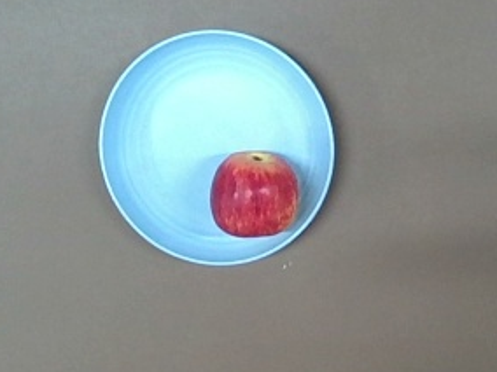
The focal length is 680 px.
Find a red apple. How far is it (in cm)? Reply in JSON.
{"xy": [254, 191], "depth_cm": 53.6}
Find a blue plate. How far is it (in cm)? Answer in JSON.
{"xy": [207, 95], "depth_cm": 57.9}
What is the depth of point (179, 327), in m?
0.632
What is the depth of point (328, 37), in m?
0.571
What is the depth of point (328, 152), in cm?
57.3
